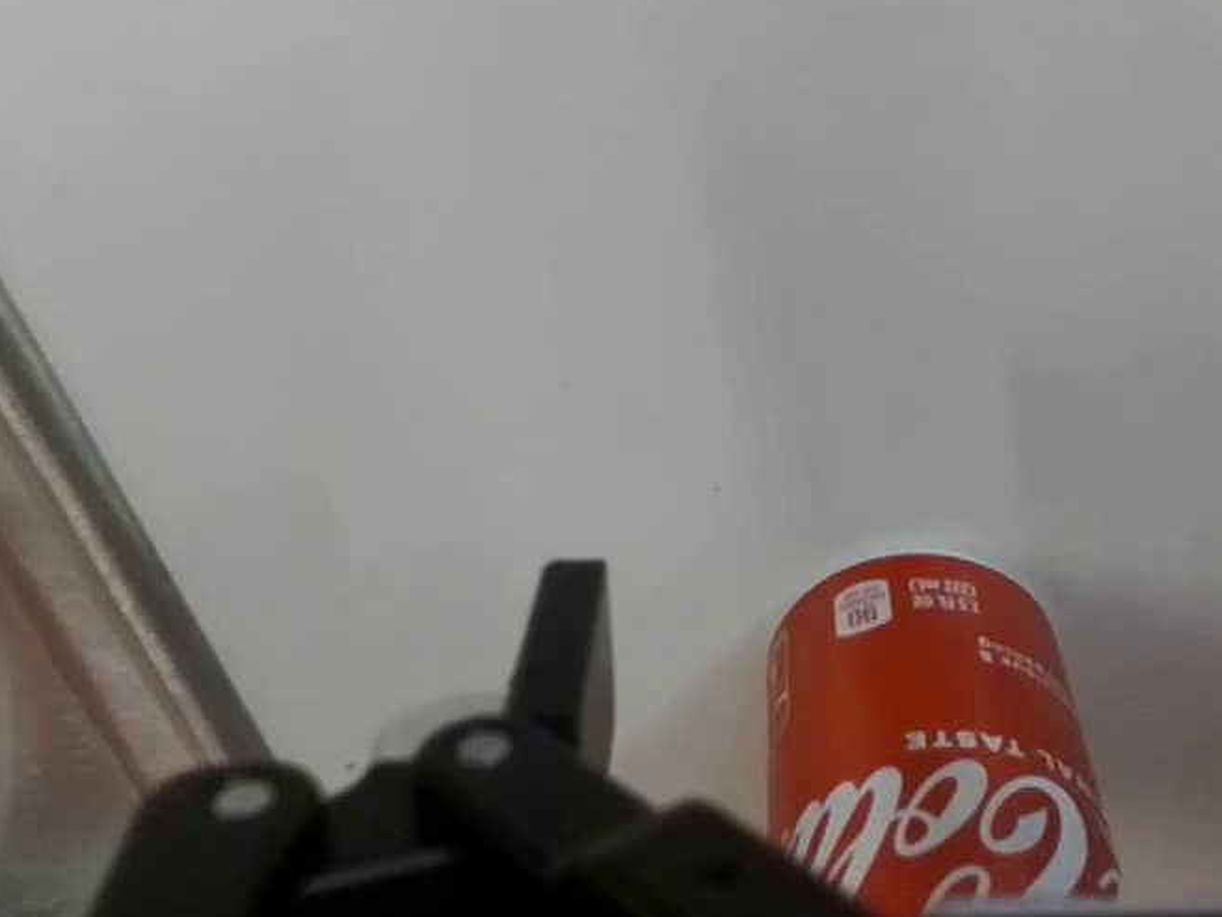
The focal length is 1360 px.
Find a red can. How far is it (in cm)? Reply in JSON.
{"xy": [921, 709], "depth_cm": 22.6}
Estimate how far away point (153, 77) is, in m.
0.21
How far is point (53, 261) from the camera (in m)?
0.23
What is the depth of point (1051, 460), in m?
0.25
